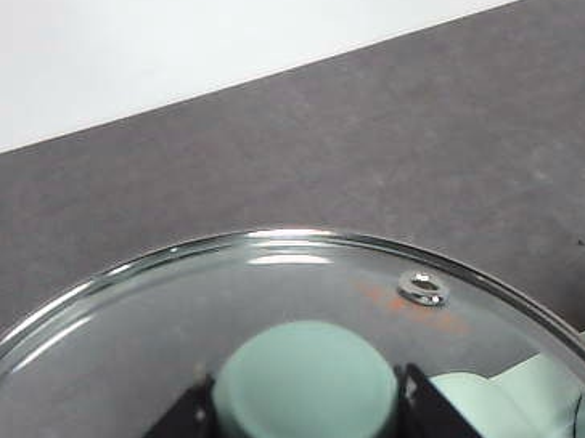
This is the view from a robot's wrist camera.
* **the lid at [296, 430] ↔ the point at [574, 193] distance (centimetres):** 51.0
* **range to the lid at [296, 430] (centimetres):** 9.9
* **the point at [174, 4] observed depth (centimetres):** 59.2
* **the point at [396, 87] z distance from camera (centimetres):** 65.9
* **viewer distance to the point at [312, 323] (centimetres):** 11.4
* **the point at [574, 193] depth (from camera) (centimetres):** 55.8
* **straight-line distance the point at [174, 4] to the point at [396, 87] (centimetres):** 20.8
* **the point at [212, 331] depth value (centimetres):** 17.1
